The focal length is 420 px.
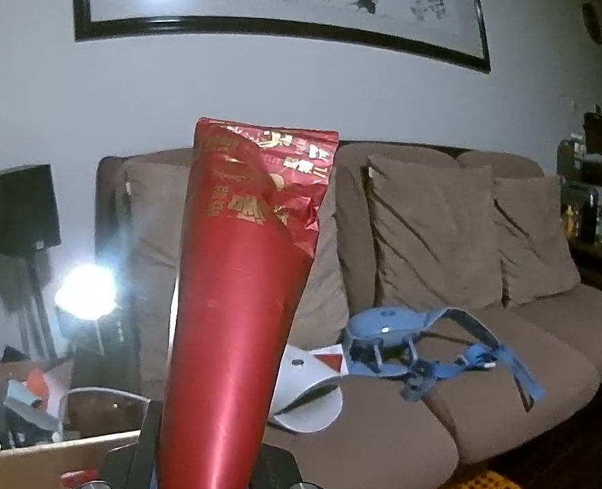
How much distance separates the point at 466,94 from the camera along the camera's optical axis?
172.4 cm

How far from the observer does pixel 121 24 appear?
3.563 feet

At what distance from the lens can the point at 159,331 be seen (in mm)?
895

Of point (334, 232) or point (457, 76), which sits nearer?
point (334, 232)

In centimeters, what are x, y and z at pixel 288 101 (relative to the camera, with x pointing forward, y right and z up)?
(136.5, -2.4, 48.0)

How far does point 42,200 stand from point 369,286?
950mm

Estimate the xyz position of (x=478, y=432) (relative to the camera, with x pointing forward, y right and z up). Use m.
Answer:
(0.768, 0.394, -0.367)

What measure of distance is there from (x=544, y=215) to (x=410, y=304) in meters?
0.85

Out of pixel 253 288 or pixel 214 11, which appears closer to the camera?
pixel 253 288

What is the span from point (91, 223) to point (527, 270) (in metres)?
1.52

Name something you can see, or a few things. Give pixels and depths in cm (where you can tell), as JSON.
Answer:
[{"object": "brown sofa", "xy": [516, 342]}, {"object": "cardboard box", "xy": [16, 466], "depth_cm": 33.2}, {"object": "blue strap harness", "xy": [427, 349], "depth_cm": 99.8}, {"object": "long red foil packet", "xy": [242, 329], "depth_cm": 10.5}]

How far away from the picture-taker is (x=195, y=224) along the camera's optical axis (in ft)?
0.43

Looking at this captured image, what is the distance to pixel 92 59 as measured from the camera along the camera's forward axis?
107.2 centimetres

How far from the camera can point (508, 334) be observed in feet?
3.77

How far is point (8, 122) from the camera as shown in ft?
3.25

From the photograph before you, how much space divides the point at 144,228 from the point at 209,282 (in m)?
0.92

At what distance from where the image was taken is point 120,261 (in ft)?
3.21

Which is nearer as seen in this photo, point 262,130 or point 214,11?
point 262,130
